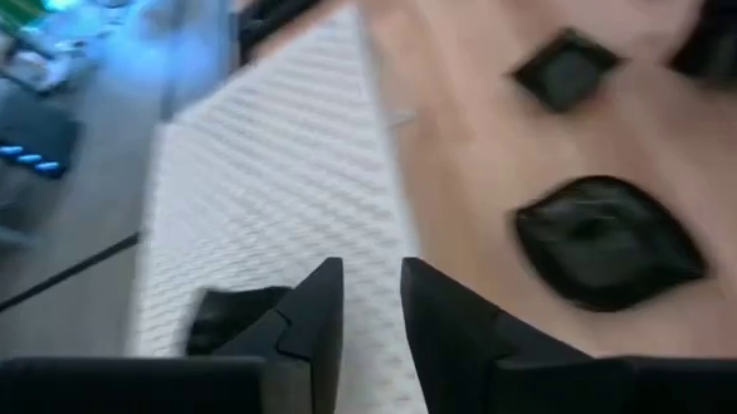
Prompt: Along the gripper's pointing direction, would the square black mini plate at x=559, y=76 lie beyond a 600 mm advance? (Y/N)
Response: N.

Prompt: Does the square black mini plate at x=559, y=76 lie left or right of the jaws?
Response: My answer: right.

